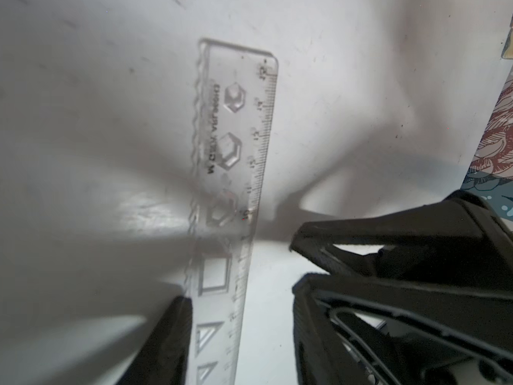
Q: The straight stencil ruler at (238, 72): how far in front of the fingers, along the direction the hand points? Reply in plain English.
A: Only counting the approach direction, the straight stencil ruler at (238, 72) is forward of the fingertip plane by 0.021 metres.
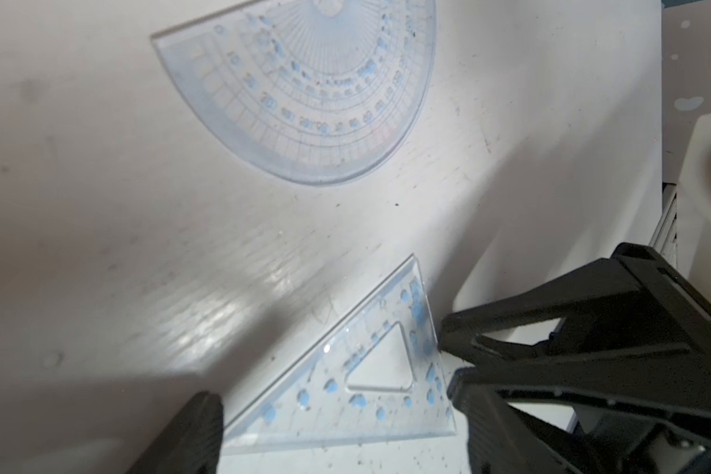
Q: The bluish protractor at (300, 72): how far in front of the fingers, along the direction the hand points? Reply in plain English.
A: Only counting the approach direction, the bluish protractor at (300, 72) is forward of the fingertip plane by 0.050 metres.
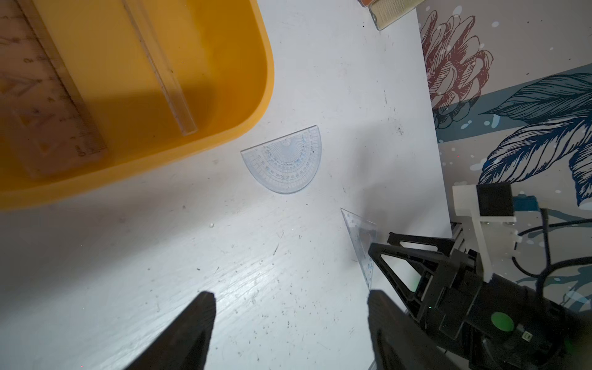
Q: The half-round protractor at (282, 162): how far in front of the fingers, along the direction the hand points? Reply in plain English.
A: Only counting the approach direction, the half-round protractor at (282, 162) is forward of the fingertip plane by 0.138 metres.
